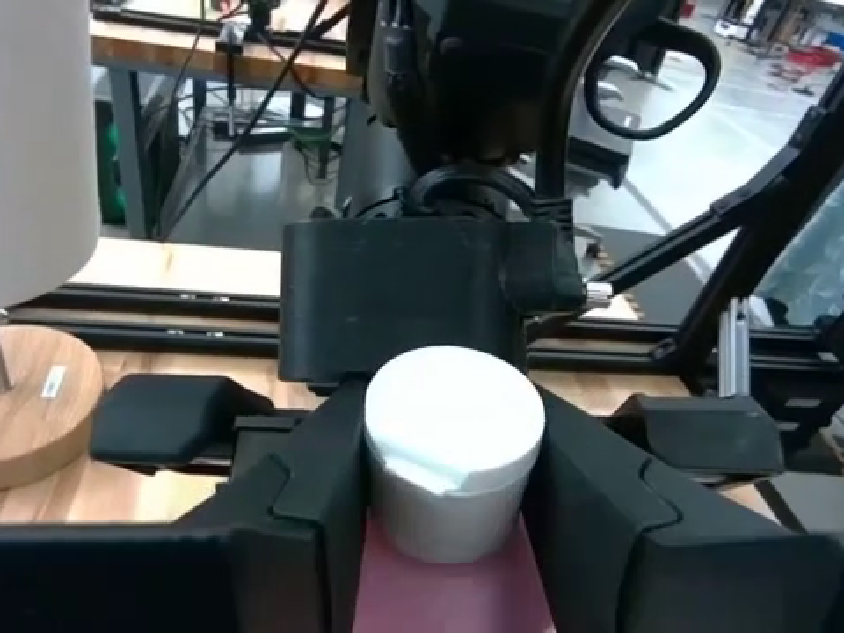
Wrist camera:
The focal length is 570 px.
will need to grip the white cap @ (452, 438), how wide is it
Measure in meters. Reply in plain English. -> The width of the white cap @ (452, 438) is 0.027 m.
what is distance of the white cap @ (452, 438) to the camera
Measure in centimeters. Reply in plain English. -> The white cap @ (452, 438) has a depth from the camera of 8.2 cm.
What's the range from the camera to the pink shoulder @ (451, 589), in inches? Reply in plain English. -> In this image, the depth of the pink shoulder @ (451, 589) is roughly 3.5 in.
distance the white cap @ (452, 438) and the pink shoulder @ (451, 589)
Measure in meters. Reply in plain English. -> The white cap @ (452, 438) and the pink shoulder @ (451, 589) sit about 0.027 m from each other.
